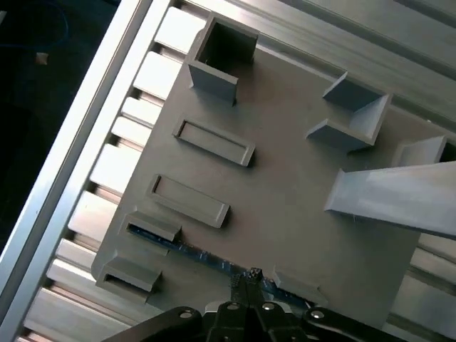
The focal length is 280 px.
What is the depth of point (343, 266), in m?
0.209
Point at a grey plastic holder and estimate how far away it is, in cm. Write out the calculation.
Position in the image: (221, 142)
Edges: (177, 124), (251, 155)
Apparent size = sqrt((251 - 177)**2 + (155 - 124)**2) = 80 px
Real size ~ 5.6 cm
Depth = focal length * real size / apparent size = 280 * 5.6 / 80 = 19.6 cm
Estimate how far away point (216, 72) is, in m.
0.173
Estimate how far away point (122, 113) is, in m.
0.217
